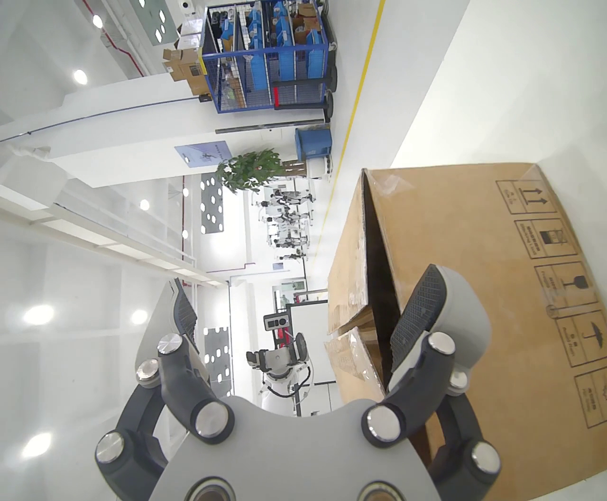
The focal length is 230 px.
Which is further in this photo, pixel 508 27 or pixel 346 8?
pixel 346 8

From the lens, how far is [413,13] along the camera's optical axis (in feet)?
4.119

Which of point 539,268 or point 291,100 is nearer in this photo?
point 539,268

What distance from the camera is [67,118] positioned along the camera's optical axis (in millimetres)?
3416

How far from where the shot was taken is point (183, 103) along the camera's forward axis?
330.5 cm

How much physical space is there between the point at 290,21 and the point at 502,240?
4.105 metres

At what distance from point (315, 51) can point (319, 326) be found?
3.324 metres

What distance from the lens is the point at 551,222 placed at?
189 millimetres

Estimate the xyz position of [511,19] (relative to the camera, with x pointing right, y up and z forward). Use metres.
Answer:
(0.205, 0.225, 0.189)

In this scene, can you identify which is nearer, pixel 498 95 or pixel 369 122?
pixel 498 95

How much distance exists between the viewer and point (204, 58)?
8.507 ft

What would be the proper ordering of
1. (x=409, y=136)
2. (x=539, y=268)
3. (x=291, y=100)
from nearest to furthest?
(x=539, y=268) < (x=409, y=136) < (x=291, y=100)

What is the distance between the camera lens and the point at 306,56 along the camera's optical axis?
2823 millimetres

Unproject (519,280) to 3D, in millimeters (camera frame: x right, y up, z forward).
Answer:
(175, -22, 176)

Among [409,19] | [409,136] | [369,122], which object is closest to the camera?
[409,136]

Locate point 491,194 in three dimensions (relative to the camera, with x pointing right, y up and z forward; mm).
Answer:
(174, 52, 201)

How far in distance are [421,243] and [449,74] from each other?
270mm

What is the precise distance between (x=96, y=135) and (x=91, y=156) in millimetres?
327

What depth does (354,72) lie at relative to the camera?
7.824 ft

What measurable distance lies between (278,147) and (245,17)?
67.92 inches

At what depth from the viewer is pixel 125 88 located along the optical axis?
3.447 m

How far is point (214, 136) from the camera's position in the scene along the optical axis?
3.264 metres

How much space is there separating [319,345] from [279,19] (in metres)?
4.052
